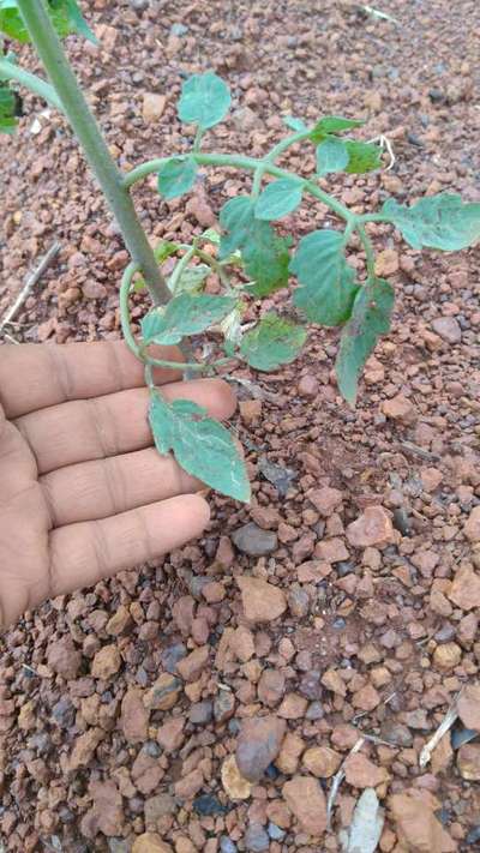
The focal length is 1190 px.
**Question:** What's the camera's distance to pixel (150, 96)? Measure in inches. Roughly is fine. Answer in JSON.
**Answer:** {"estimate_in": 28}

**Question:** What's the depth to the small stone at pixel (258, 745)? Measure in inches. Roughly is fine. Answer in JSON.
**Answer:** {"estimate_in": 19}

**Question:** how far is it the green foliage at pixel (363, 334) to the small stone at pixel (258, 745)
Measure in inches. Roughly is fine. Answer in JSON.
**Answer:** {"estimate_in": 7}

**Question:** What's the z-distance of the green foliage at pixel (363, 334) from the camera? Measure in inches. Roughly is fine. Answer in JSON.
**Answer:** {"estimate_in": 18}

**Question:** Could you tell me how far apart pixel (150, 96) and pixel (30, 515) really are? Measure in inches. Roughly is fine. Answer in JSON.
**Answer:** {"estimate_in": 12}

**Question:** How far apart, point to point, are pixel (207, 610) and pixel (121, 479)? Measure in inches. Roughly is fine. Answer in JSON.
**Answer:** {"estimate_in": 3}

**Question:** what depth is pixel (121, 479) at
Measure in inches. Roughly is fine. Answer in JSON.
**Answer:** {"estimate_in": 21}

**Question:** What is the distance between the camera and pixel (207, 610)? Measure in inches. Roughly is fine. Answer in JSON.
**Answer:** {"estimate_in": 21}

